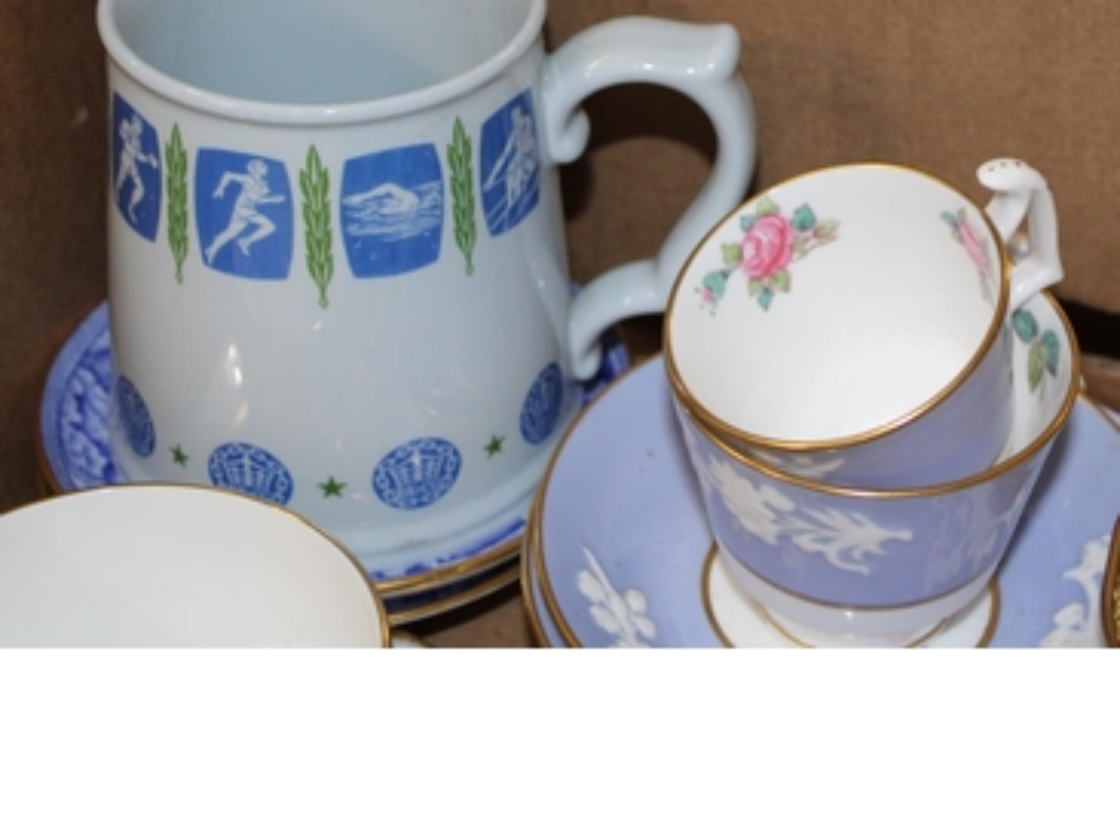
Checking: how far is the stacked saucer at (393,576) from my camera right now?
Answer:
The depth is 0.632 m.
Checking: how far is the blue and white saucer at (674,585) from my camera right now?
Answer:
The depth is 0.643 m.
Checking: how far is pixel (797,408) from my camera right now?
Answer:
The depth is 0.638 m.
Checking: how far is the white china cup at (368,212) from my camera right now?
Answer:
The depth is 0.593 m.
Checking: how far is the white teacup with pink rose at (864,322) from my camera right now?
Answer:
The depth is 0.642 m.
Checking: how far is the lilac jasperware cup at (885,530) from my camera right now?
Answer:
The depth is 0.582 m.
